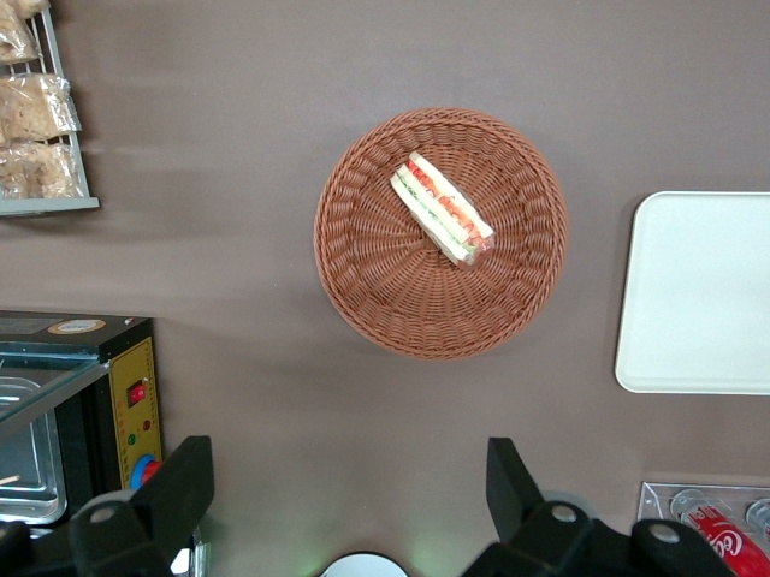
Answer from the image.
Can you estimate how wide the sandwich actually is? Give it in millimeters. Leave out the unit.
53
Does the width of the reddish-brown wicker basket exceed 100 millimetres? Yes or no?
yes
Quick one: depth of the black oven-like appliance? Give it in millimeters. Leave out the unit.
524
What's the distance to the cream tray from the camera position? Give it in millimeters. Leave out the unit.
599
